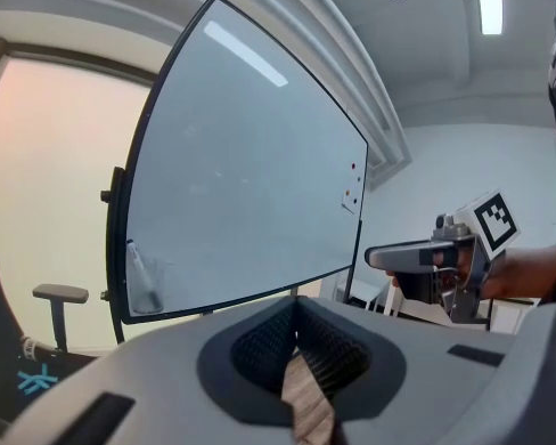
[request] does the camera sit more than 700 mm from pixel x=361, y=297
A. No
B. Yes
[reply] B. Yes
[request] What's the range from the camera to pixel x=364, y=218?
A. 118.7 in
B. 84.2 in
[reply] B. 84.2 in
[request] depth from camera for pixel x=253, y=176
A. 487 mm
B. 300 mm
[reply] A. 487 mm
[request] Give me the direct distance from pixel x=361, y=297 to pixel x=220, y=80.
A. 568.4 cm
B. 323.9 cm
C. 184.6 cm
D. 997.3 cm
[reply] C. 184.6 cm
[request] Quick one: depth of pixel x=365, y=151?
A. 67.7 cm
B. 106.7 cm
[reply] B. 106.7 cm
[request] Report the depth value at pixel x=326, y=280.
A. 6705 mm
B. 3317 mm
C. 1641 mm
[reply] C. 1641 mm
